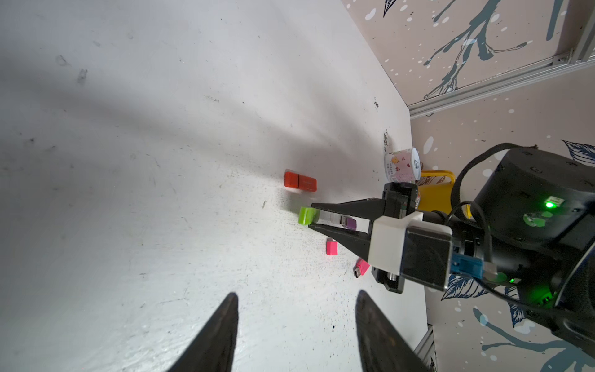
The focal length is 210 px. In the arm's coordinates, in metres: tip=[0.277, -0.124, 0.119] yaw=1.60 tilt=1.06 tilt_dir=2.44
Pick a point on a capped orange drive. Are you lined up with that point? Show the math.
Capped orange drive: pixel (300, 186)
Going straight down, the gripper lands at: (193, 274)
Offset right in the image ~ 0.115 m
Offset up in the image ~ 0.083 m
Image right, in the arm's axes = (cos(yaw), sin(yaw)) = (cos(1.60), sin(1.60)) = (-0.029, 1.000)
Image up, in the arm's axes = (-sin(yaw), cos(yaw)) = (-1.000, -0.029)
Move = offset right * image right + offset up * image up = 0.115 * (-0.029, 1.000) + 0.083 * (-1.000, -0.029) = (-0.086, 0.113) m
New position = tip + move = (0.277, -0.124) + (-0.086, 0.113) = (0.191, -0.011) m
Length of the move = sqrt((-0.086)**2 + 0.113**2) = 0.142 m
Lined up (within 0.02 m)? 0.142 >= 0.02, so no
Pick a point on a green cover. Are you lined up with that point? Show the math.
Green cover: pixel (304, 215)
Going straight down, the gripper lands at: (193, 274)
Offset right in the image ~ 0.106 m
Offset up in the image ~ 0.047 m
Image right, in the arm's axes = (cos(yaw), sin(yaw)) = (cos(1.60), sin(1.60)) = (-0.029, 1.000)
Image up, in the arm's axes = (-sin(yaw), cos(yaw)) = (-1.000, -0.029)
Move = offset right * image right + offset up * image up = 0.106 * (-0.029, 1.000) + 0.047 * (-1.000, -0.029) = (-0.050, 0.105) m
New position = tip + move = (0.277, -0.124) + (-0.050, 0.105) = (0.227, -0.019) m
Length of the move = sqrt((-0.050)**2 + 0.105**2) = 0.116 m
Lined up (within 0.02 m)? 0.116 >= 0.02, so no
